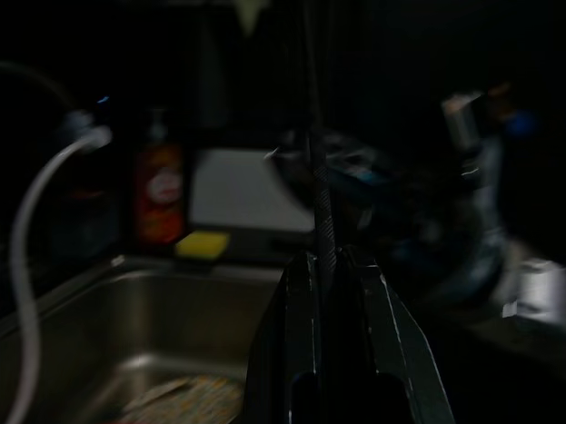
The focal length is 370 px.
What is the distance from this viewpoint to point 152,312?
69.7 centimetres

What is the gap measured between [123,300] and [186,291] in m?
0.112

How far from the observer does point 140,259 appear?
0.719 meters

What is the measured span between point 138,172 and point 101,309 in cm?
26.7

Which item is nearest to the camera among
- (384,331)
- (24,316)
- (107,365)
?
(384,331)

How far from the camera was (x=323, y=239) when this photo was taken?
103 mm

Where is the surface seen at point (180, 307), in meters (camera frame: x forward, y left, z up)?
(0.697, 0.193, -0.180)

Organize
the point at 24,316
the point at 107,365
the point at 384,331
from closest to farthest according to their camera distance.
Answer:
the point at 384,331
the point at 24,316
the point at 107,365

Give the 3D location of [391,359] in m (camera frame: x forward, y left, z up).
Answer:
(0.066, -0.019, -0.026)

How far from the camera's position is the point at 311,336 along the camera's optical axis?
0.229ft

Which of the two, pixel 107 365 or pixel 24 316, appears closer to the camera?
pixel 24 316

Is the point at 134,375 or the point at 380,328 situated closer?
the point at 380,328

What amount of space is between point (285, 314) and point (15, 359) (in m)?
0.544

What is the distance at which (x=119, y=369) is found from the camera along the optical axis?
2.186ft

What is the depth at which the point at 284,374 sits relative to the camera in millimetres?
65

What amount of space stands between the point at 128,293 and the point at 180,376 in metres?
0.180

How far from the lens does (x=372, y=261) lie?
0.291 ft

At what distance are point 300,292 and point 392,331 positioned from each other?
2.1 centimetres

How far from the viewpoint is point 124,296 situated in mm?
670

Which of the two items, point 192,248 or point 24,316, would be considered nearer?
point 24,316

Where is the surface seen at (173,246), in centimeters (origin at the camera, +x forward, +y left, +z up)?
(75.8, 22.5, -7.1)

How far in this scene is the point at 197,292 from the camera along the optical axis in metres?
0.692

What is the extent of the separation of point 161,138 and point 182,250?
0.239 meters
